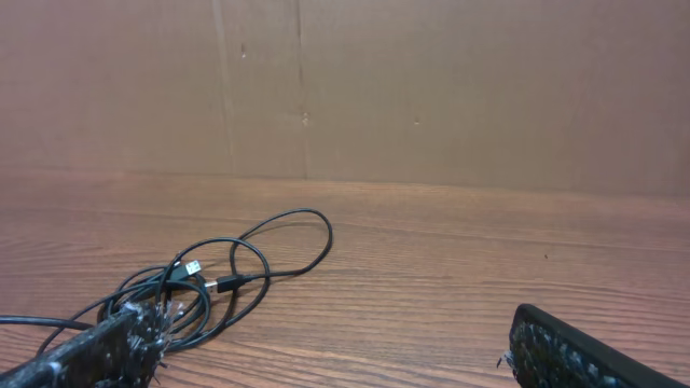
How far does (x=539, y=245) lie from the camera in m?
0.45

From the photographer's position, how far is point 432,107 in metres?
0.57

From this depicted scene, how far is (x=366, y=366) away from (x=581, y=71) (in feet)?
1.70

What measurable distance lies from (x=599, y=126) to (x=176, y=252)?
65.0 centimetres

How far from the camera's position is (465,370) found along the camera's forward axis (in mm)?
287

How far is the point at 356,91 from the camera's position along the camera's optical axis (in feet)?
1.91

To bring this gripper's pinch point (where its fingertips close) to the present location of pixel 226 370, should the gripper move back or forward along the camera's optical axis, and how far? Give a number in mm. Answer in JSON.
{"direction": "forward", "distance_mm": 197}

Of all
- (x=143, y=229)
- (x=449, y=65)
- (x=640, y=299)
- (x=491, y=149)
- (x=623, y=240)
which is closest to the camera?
(x=640, y=299)

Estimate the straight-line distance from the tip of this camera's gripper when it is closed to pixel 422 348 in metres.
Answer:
0.25

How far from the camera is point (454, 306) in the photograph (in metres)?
0.35

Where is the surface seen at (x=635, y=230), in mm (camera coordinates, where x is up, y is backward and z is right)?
(-52, -474, 402)

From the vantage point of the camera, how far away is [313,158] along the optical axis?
643mm

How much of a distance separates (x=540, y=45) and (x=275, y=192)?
473mm

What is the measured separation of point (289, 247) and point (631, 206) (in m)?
0.52

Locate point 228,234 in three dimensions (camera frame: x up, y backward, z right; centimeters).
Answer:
(-5.9, -48.9, -15.9)

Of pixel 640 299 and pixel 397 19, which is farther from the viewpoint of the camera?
pixel 397 19

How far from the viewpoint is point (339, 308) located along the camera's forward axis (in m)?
0.35

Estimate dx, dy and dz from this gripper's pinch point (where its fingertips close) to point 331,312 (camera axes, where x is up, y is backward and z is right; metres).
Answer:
(-0.085, -0.256, -0.010)

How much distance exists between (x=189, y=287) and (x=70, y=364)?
1.058 ft

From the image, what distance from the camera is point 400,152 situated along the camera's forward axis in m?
0.61

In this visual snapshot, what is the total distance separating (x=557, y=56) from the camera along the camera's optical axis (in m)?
0.51

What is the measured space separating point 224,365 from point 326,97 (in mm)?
436

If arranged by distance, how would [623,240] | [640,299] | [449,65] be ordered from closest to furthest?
[640,299] < [623,240] < [449,65]

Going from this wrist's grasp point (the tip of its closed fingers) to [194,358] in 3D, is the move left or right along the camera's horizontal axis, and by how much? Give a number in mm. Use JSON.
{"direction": "left", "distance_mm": 129}

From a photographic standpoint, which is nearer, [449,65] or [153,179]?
[449,65]

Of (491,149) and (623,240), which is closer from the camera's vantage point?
(623,240)

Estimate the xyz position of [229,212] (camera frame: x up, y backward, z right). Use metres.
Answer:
(-0.032, -0.545, -0.176)
